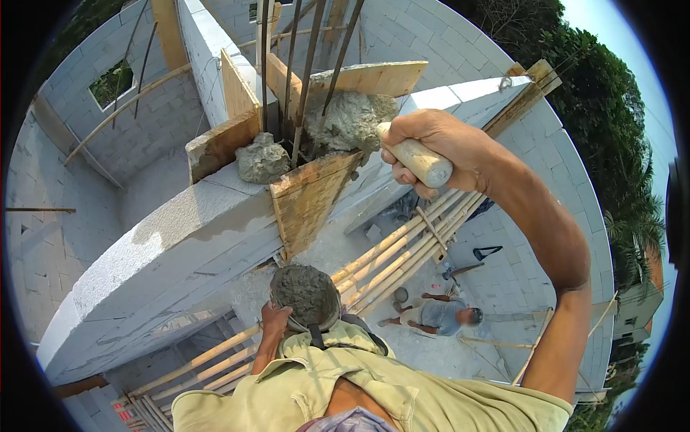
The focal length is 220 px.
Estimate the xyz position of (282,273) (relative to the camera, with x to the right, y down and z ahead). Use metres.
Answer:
(-0.204, 0.190, 0.678)

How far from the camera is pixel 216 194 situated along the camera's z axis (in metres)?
0.29

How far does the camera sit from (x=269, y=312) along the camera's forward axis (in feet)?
1.69

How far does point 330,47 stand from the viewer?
308.2 cm

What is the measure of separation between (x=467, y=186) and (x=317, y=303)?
2.230 ft

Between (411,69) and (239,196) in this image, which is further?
(411,69)

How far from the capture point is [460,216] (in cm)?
192.0

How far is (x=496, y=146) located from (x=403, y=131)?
90 millimetres

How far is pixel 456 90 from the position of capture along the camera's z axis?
0.56 meters

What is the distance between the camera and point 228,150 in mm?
296

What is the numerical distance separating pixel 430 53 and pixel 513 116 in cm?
121.5

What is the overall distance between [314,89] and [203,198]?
237 millimetres

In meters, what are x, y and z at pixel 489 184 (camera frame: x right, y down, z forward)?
(0.134, -0.029, 0.176)

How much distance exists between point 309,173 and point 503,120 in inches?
92.56

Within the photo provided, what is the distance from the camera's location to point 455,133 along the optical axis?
161 mm

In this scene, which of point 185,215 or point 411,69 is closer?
point 185,215

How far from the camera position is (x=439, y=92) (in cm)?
52.5

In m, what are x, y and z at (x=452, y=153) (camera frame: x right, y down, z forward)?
(0.090, -0.052, 0.167)

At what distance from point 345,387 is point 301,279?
1.720 ft

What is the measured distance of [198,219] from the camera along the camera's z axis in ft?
0.91
